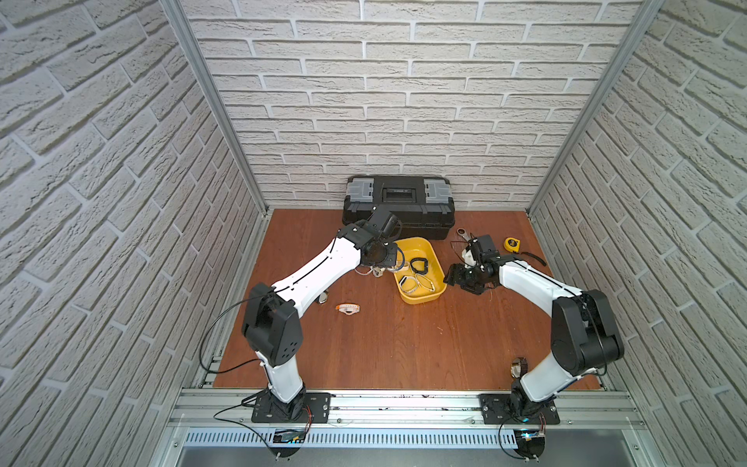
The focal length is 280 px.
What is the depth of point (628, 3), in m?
0.718
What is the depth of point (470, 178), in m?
1.160
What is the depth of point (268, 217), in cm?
122.7
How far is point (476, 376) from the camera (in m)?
0.819
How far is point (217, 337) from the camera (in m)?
0.928
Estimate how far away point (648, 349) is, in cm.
72.1
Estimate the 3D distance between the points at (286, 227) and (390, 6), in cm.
82.7
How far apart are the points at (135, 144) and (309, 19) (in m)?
0.518
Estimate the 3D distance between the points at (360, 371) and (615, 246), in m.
0.826
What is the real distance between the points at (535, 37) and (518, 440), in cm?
107.3
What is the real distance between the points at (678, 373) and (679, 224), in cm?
34.1
